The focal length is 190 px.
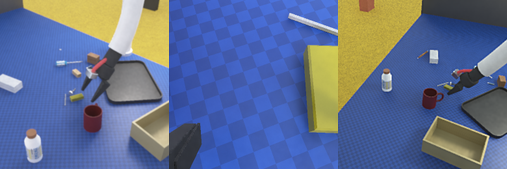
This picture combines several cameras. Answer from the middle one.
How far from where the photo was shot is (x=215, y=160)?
121mm

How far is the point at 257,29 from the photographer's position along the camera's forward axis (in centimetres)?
14.9

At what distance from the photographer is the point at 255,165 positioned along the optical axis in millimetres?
120

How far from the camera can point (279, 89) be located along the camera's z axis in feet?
0.438

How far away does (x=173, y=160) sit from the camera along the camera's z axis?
7.0cm

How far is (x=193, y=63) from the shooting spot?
0.463 feet

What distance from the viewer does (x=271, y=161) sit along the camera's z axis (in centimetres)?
12.0

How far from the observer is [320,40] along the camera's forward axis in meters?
0.144
